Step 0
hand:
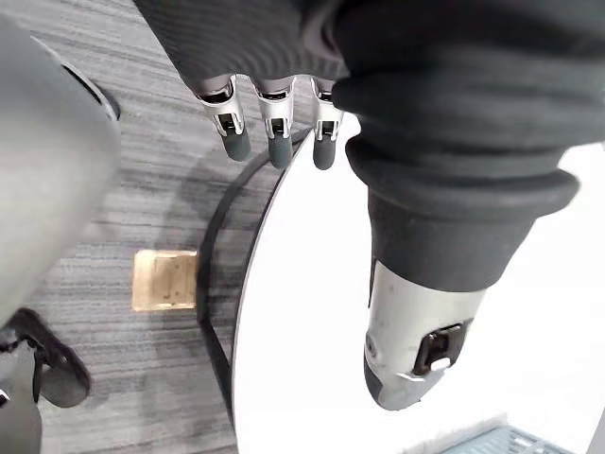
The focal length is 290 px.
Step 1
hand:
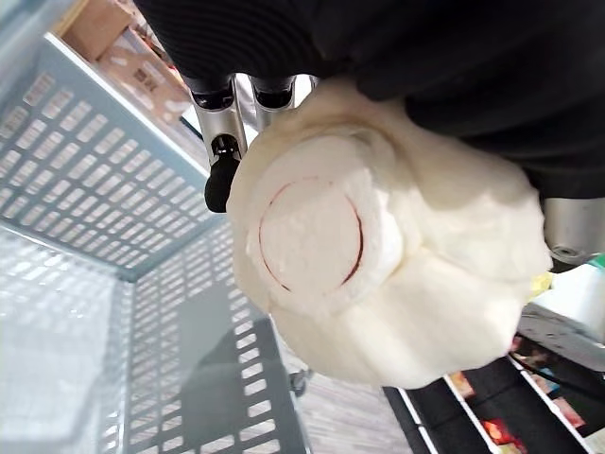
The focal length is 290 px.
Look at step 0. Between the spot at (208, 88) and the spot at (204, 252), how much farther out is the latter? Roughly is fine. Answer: 18 in
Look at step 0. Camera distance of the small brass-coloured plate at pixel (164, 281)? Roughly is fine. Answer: 22 in
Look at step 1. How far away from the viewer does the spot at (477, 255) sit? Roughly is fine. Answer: 3 in
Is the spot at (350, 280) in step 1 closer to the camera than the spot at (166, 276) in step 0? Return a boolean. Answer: true
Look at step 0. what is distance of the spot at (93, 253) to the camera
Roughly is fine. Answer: 21 in
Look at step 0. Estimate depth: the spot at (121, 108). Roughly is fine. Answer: 21 in
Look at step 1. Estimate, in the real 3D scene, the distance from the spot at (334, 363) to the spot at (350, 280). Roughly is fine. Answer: 1 in
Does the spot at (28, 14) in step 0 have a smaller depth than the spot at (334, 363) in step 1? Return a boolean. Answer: false
